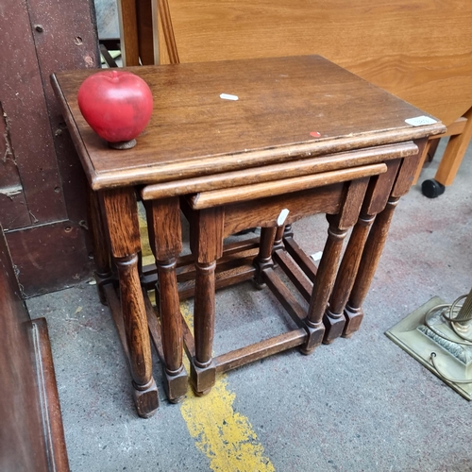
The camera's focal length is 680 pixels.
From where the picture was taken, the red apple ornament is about 33.1 inches away.
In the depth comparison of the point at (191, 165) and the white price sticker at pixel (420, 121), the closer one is the point at (191, 165).
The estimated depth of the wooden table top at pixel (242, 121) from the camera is 39.0 inches.
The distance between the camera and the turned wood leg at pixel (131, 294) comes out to 39.5 inches.
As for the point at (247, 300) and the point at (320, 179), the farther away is the point at (247, 300).
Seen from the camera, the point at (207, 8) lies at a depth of 48.0 inches.
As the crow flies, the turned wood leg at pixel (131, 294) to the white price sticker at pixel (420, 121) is 20.0 inches.
